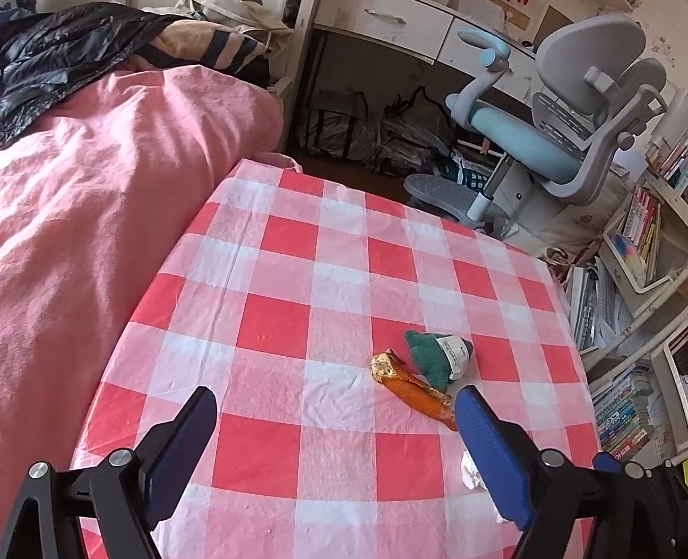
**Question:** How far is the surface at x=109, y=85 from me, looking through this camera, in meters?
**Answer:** ~0.333 m

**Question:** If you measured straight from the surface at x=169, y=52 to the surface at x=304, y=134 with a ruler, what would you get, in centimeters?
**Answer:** ~87.8 cm

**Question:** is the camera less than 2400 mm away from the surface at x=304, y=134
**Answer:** yep

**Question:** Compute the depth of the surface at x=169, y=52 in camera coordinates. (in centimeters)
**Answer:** ~42.9 cm

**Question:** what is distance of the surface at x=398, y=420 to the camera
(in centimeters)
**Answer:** ~23.8 cm

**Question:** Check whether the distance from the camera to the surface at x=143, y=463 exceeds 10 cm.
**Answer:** nope

